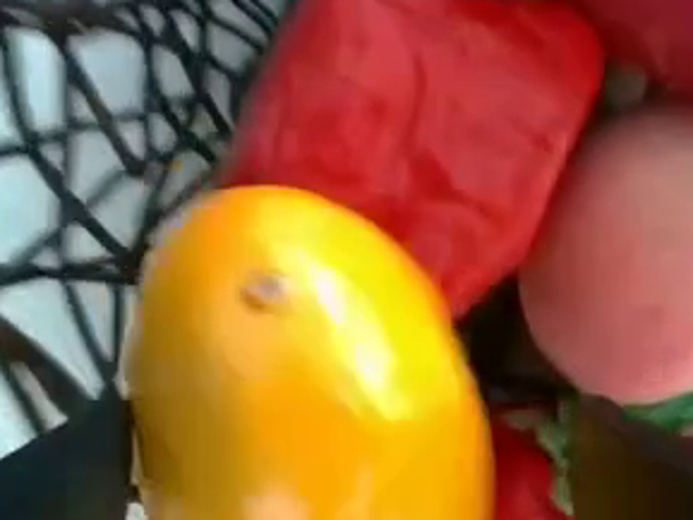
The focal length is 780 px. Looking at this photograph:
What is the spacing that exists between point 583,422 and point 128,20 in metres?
0.145

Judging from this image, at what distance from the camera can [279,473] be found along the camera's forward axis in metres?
0.095

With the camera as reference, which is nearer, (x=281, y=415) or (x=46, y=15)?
(x=281, y=415)

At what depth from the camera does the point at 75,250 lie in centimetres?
19.3

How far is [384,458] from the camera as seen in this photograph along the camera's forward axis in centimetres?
9.5

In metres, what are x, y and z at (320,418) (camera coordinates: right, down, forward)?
(-0.003, 0.019, 0.094)

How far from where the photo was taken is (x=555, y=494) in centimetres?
12.3

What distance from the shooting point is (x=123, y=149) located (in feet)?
0.632

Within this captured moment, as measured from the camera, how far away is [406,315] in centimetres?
10.1

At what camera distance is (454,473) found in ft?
0.329

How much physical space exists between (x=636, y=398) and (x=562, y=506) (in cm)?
2.0

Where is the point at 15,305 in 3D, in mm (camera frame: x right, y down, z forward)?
(-84, 12, 192)

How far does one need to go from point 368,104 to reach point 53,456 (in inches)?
2.66

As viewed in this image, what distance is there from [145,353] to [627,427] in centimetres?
6.2

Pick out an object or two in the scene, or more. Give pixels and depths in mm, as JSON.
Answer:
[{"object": "glossy orange-yellow fruit", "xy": [303, 446], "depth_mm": 94}]

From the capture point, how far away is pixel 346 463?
0.094m

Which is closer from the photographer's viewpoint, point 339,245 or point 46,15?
point 339,245
